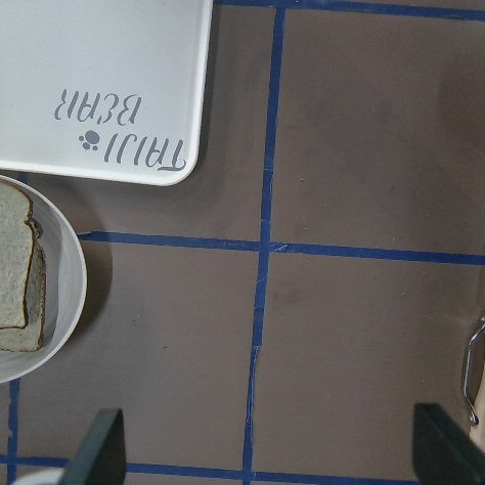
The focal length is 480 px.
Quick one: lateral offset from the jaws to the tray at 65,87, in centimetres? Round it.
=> Left: 17 cm.
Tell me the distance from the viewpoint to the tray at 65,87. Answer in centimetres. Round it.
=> 46 cm.
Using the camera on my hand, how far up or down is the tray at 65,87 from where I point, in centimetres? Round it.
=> Up: 18 cm.
